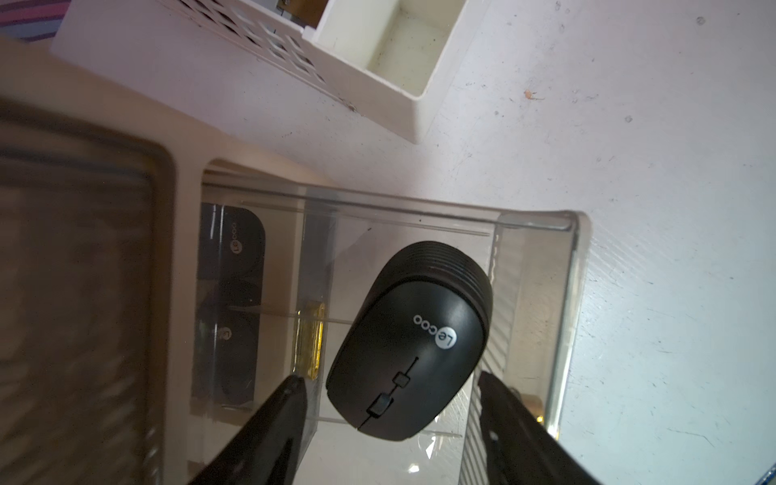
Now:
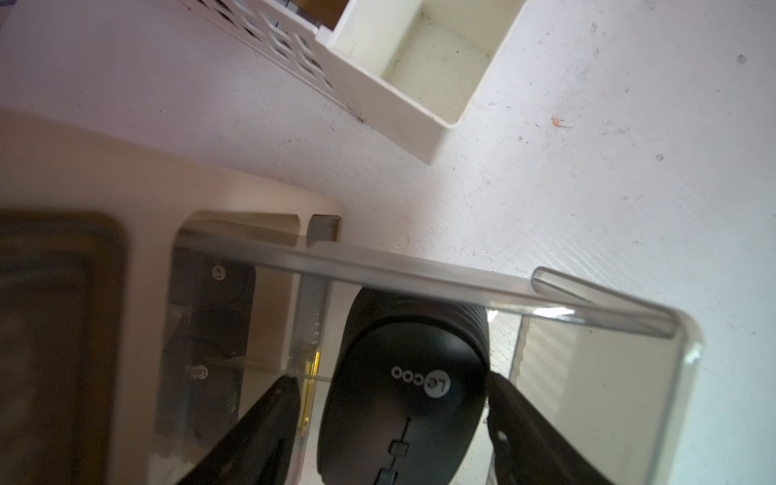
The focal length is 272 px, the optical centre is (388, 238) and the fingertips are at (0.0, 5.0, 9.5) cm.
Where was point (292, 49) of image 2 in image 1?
[287, 50]
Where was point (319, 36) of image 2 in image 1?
[304, 35]
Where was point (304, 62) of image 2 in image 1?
[298, 60]
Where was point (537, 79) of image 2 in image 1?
[508, 58]
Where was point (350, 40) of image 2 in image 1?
[332, 36]
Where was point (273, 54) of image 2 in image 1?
[272, 57]
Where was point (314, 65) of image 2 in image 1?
[307, 62]
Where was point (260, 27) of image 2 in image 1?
[259, 34]
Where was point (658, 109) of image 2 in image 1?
[623, 74]
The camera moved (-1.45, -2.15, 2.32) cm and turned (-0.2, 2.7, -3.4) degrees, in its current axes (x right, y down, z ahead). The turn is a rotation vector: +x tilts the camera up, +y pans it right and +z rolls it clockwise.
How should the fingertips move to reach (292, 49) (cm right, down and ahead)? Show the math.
Match in image 1: (287, 50)
Lens distortion: small, but non-square pixels can throw off triangulation
Depth by eye ≈ 15.5 cm
Right of the camera ≈ -5.5 cm
Down from the camera ≈ -10.1 cm
From the fingertips = (right, down, depth) − fingertips = (-5.5, -10.1, 15.5) − (0.0, 5.0, 9.5) = (-5.5, -15.1, 6.0) cm
Between the fingers? no
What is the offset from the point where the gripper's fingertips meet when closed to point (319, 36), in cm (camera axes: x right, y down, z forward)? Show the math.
Match in image 1: (304, 35)
Lens distortion: small
With the camera's turn undone = (304, 35) rotated by (0.2, -2.7, 3.4) degrees = (302, 25)
Disparity in x = 302 − 319 = -17 px
Pixels from centre = 302 − 388 = -86 px
Depth = (focal length × move right − pixels from centre × move ahead) / disparity = (272 × (-1.45) − (-86) × 2.32) / (-17) = (-394.4 − (-199.52)) / (-17) = -194.88 / (-17) = 11.5 cm
Right of the camera ≈ -2.9 cm
Down from the camera ≈ -8.0 cm
From the fingertips = (right, down, depth) − fingertips = (-2.9, -8.0, 11.5) − (0.0, 5.0, 9.5) = (-2.9, -13.0, 2.0) cm
Between the fingers? no
